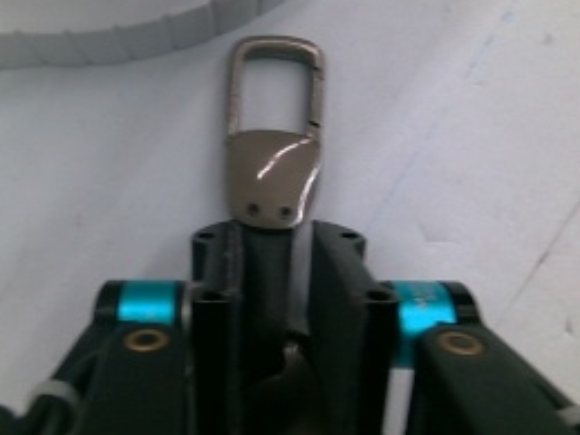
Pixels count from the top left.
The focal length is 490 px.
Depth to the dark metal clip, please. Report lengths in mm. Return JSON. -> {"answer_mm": 92}
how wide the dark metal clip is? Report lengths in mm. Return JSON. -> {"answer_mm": 21}
